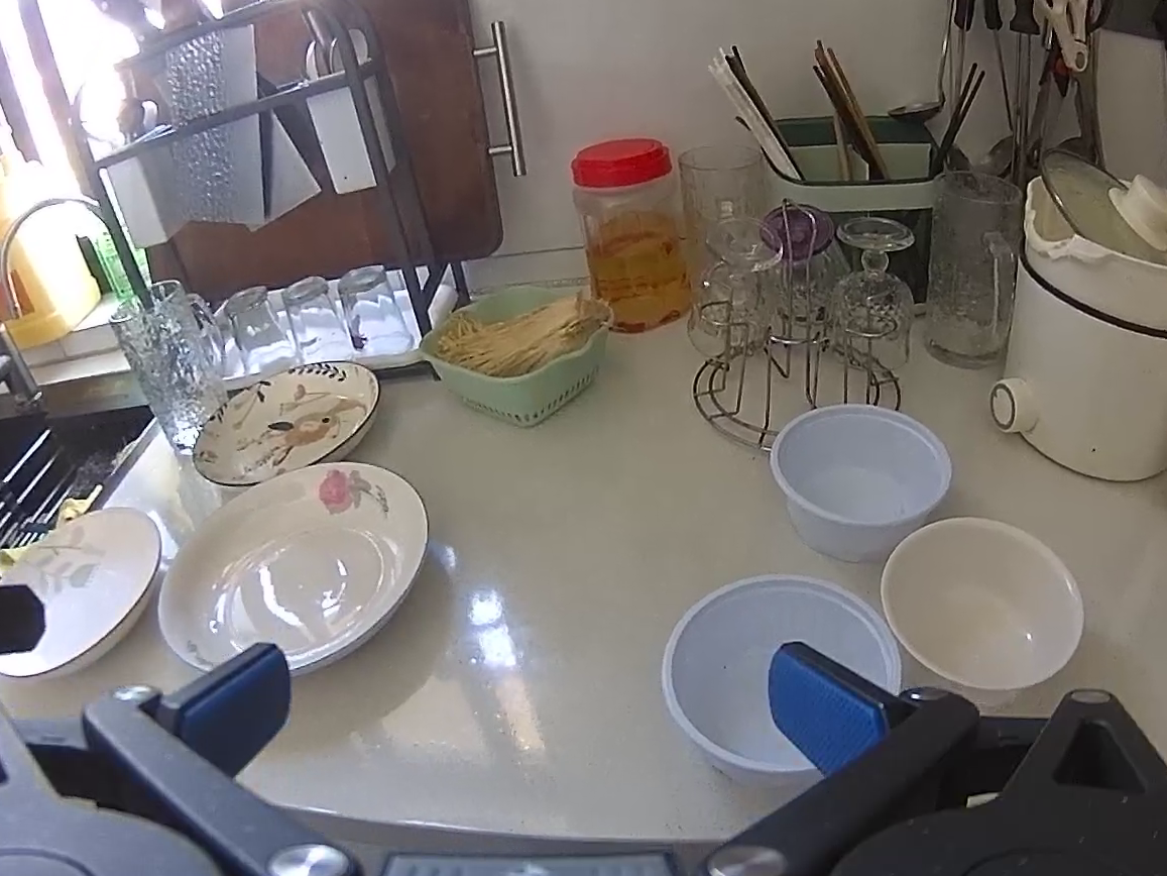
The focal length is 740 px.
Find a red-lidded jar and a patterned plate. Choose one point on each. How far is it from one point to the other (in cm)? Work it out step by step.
Red-lidded jar: at (627, 190), depth ≈ 61.5 cm
Patterned plate: at (297, 418), depth ≈ 66.4 cm
Gap across the image ≈ 35.9 cm
Depth gap = 66.4 - 61.5 = 4.9 cm
Total distance = sqrt(gap across the image^2 + depth gap^2) = sqrt(35.9^2 + 4.9^2) = 36.2 cm
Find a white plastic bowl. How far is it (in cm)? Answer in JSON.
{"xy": [980, 600], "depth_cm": 36.3}
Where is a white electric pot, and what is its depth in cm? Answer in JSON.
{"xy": [1110, 367], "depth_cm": 36.9}
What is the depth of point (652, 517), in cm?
48.7
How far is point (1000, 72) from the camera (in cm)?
50.9
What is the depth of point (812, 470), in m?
0.472
